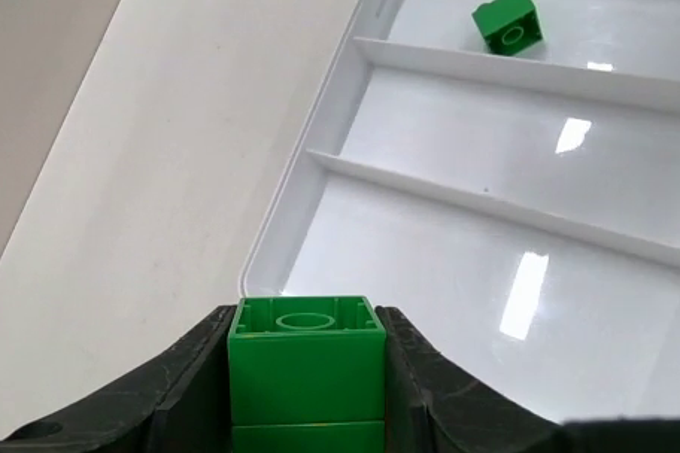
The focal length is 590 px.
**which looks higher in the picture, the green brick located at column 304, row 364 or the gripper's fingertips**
the gripper's fingertips

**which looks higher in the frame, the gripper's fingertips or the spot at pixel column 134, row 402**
the gripper's fingertips

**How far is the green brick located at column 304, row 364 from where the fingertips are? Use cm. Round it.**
3 centimeters

